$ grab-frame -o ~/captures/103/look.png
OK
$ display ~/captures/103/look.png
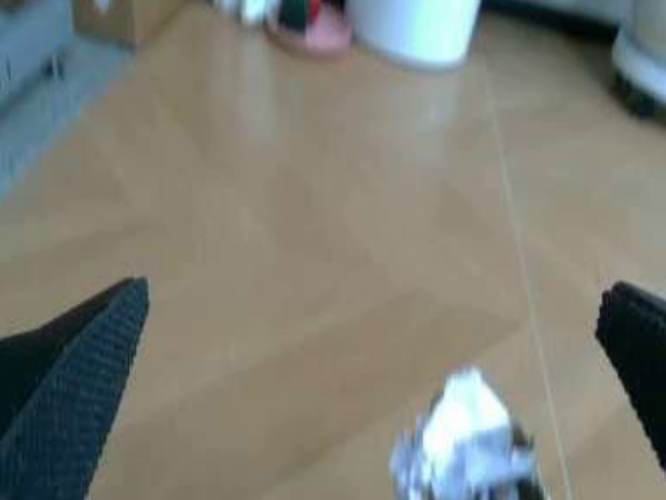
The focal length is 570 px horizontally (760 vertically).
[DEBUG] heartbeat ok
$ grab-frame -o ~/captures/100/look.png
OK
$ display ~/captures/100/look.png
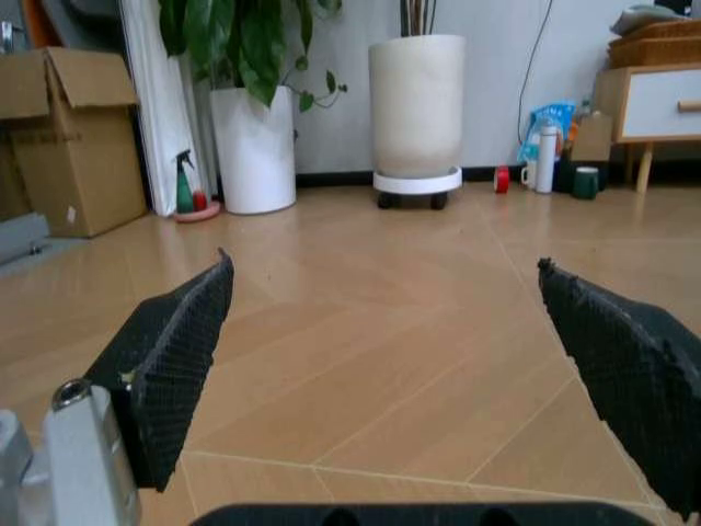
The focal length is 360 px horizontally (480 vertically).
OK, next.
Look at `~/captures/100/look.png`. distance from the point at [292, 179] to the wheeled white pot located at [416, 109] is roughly 663mm
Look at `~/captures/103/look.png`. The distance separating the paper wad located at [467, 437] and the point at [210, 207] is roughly 680mm.
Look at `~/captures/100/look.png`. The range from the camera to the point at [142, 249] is 1328mm.
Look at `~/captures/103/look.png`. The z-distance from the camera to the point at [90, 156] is 934mm.
